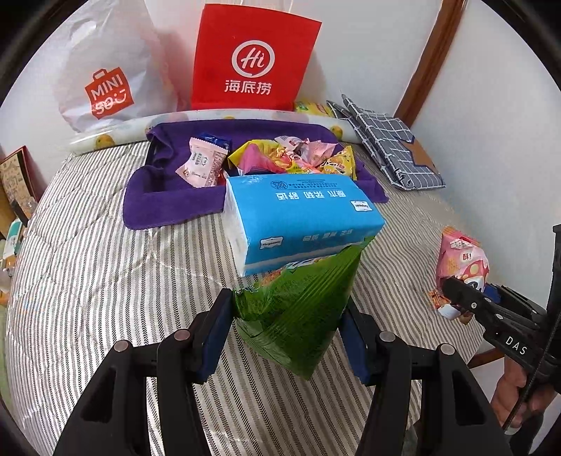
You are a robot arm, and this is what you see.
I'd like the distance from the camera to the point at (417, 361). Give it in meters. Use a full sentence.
The point at (417, 361) is at a depth of 0.060 m.

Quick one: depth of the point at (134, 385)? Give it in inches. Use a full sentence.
The depth of the point at (134, 385) is 1.9 in.

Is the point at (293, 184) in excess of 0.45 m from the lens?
no

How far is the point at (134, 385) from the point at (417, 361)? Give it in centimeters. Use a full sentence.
From the point at (134, 385) to the point at (417, 361) it is 10.2 cm.

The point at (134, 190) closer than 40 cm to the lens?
yes

